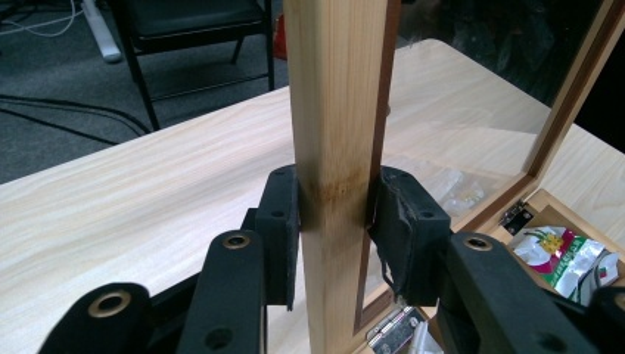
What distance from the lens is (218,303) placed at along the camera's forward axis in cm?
5.5

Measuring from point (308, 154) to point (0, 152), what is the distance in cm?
136.2

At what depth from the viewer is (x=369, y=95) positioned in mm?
79

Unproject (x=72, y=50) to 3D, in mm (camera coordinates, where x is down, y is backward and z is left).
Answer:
(-547, -1374, 1038)

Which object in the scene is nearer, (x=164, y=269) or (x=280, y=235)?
(x=280, y=235)

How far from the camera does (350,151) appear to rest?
0.274 feet

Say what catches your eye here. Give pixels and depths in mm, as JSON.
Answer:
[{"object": "green packet", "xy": [565, 255], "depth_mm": 238}]

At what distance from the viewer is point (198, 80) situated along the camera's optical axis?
4.427 ft

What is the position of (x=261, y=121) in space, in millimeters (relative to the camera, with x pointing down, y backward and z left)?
(-64, -371, 59)

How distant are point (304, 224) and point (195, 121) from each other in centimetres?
29.4

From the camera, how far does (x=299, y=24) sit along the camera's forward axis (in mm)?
69

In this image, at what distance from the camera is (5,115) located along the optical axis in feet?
3.633

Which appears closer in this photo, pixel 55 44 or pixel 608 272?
pixel 608 272

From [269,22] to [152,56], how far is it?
2.312ft

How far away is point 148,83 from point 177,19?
527mm

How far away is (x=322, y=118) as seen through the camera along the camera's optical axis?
3.00 inches

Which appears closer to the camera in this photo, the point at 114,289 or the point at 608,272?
the point at 114,289

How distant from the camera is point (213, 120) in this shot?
36.1cm
